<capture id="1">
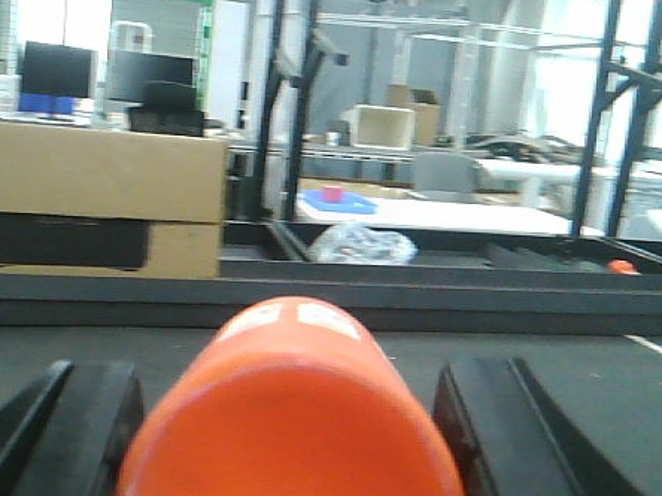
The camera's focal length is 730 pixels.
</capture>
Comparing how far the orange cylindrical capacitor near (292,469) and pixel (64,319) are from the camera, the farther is pixel (64,319).
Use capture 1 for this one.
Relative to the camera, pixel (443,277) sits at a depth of 1241 millimetres.
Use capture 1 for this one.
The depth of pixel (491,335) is 1236 millimetres.
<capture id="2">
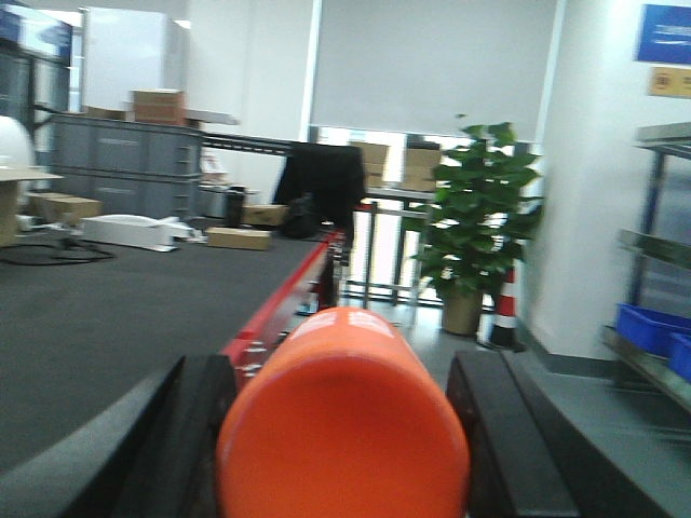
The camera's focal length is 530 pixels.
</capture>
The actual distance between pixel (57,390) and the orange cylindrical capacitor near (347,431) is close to 710 millimetres.
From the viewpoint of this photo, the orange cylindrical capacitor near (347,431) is 92 millimetres away.
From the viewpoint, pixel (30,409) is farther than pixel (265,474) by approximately 537 millimetres.
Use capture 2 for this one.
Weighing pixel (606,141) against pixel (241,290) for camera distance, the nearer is pixel (241,290).
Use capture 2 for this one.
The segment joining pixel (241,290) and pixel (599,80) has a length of 2820 millimetres.
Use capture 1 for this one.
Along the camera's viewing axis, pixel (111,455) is 92 millimetres out.
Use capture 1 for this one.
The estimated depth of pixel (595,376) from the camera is 1117 millimetres.
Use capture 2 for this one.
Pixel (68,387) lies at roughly 697 millimetres from the camera.
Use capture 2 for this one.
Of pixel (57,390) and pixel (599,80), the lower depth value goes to pixel (57,390).
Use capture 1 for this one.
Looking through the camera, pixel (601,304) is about 1320 millimetres away.
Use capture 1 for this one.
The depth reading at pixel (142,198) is 1128 millimetres.
